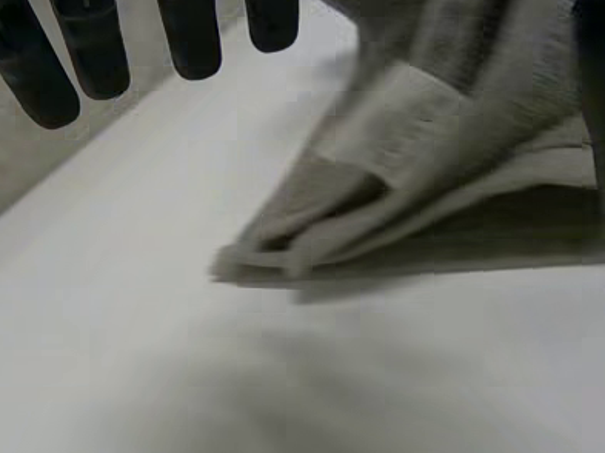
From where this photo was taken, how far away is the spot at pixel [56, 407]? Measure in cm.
35.7
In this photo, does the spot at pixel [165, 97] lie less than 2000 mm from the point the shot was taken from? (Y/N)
Y
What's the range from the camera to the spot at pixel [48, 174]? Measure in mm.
661
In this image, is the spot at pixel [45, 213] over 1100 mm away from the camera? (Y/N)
N
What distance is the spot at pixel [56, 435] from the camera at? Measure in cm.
33.6
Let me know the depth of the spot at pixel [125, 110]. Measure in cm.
71.8
